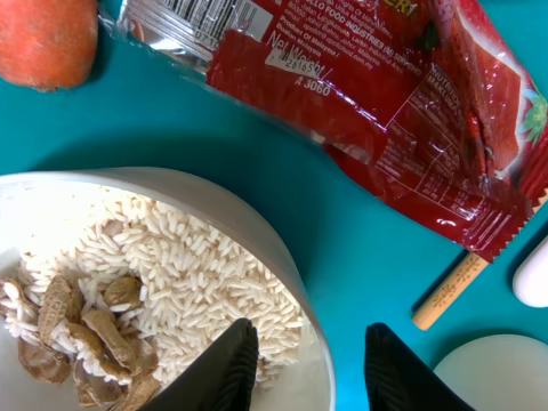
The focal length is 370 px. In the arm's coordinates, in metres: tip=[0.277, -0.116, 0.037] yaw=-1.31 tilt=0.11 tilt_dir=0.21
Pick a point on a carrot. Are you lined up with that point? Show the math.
Carrot: at (32, 34)
Spot straight below the gripper: (308, 260)
Offset right in the image ≈ -0.064 m
Offset up in the image ≈ 0.072 m
Image right, in the arm's axes = (cos(yaw), sin(yaw)) = (cos(-1.31), sin(-1.31)) = (0.258, -0.966)
Image up, in the arm's axes = (-sin(yaw), cos(yaw)) = (0.966, 0.258)
Move = offset right * image right + offset up * image up = -0.064 * (0.258, -0.966) + 0.072 * (0.966, 0.258) = (0.053, 0.080) m
Target = tip + move = (0.277, -0.116) + (0.053, 0.080) = (0.330, -0.036) m
Distance to move = sqrt(0.053^2 + 0.080^2) = 0.096 m
Lined up (within 0.02 m)? 0.096 >= 0.02, so no
